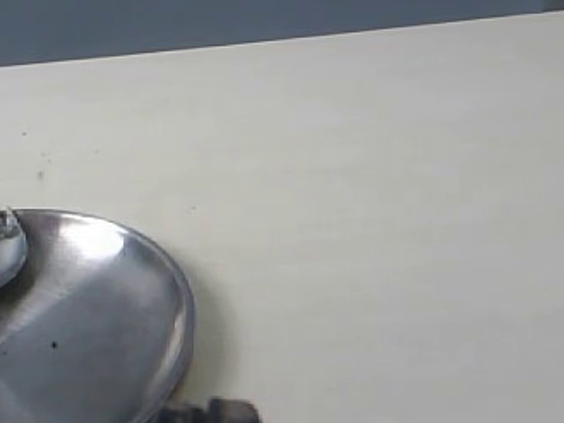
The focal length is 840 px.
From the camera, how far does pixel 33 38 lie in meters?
0.842

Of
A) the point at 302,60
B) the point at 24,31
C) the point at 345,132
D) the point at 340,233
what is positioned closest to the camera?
the point at 340,233

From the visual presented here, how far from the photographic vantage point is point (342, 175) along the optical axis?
20.37 inches

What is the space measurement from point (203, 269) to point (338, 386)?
0.351 feet

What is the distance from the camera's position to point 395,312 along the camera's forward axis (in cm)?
41.3

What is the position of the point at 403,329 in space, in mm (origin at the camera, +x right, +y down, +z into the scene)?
(57, 56, 402)

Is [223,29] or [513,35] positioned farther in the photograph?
[223,29]

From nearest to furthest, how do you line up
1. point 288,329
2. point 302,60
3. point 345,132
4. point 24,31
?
point 288,329 < point 345,132 < point 302,60 < point 24,31

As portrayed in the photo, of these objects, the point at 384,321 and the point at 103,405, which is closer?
the point at 103,405

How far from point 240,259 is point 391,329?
9.3cm

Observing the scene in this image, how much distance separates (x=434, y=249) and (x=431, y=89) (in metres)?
0.188

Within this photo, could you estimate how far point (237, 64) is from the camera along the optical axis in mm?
656

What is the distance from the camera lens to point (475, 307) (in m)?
0.414

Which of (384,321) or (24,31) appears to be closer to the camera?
(384,321)

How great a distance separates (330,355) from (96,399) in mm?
107

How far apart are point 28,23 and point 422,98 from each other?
1.427 ft

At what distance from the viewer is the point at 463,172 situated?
1.695ft

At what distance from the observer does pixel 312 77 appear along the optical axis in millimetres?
631

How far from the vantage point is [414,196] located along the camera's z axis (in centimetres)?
49.6

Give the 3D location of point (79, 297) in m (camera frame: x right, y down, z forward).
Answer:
(-0.102, 0.043, 0.419)

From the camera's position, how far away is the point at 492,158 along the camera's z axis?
0.529 metres

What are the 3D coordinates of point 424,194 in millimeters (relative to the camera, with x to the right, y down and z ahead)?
(82, -10, 497)

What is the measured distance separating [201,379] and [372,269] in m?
0.114
